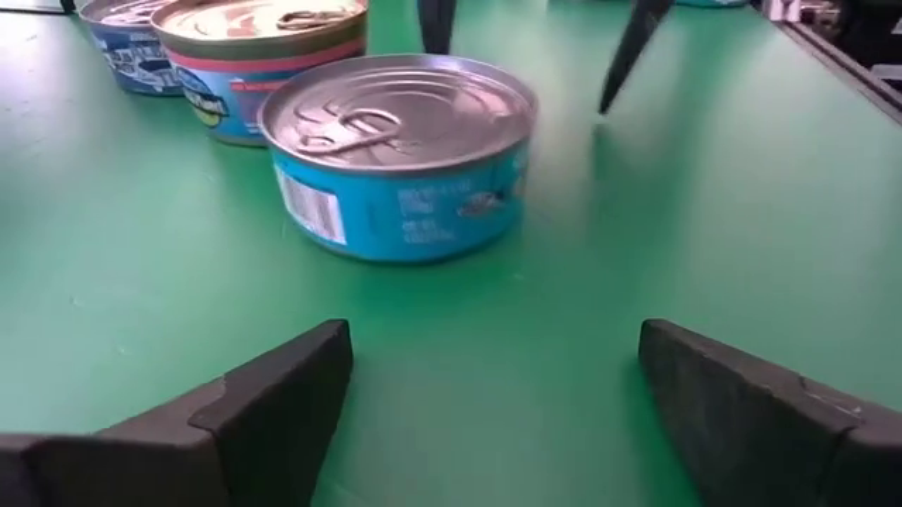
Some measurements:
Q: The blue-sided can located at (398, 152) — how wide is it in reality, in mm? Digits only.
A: 73
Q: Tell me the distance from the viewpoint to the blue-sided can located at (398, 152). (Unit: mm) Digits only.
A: 124
